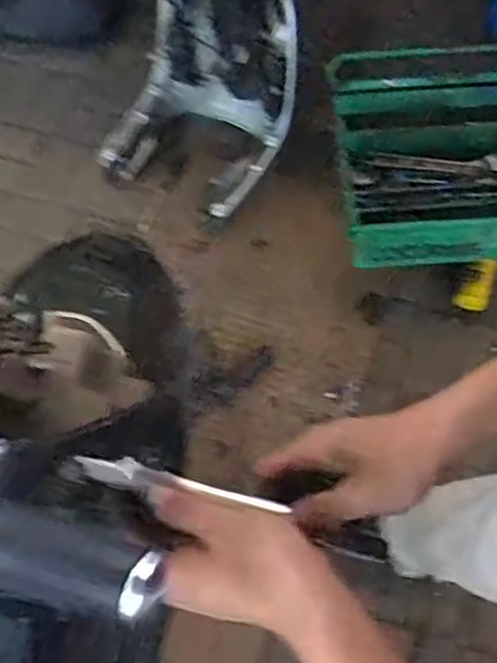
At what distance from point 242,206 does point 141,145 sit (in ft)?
1.036

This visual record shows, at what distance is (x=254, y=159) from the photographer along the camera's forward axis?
5.534ft

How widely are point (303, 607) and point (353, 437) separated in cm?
10.1

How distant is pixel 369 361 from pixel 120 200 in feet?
2.441

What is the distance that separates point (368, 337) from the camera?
1.553 metres

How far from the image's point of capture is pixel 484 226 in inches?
53.13

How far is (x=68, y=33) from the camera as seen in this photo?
6.765ft

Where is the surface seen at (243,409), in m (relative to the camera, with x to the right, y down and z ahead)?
(-0.009, 0.160, 1.503)

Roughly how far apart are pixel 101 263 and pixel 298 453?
71.9 centimetres

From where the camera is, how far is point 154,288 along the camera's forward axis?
1127 mm

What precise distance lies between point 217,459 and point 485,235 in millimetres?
685

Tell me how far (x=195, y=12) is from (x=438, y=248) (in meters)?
0.815

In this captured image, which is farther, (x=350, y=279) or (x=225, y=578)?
(x=350, y=279)

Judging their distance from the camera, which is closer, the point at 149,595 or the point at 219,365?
the point at 149,595

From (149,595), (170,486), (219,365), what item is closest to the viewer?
(149,595)

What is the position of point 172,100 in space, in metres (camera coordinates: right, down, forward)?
(-0.197, -0.601, 1.829)

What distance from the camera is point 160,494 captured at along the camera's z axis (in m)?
0.399

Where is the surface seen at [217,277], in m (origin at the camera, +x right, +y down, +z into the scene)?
(-0.070, -0.122, 1.607)

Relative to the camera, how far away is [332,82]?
1.616 metres

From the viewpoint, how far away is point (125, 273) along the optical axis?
3.613ft

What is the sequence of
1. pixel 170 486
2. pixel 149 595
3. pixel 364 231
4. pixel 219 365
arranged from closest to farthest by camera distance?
pixel 149 595, pixel 170 486, pixel 364 231, pixel 219 365

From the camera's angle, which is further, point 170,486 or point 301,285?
point 301,285

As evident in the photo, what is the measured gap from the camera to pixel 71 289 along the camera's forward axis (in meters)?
1.087
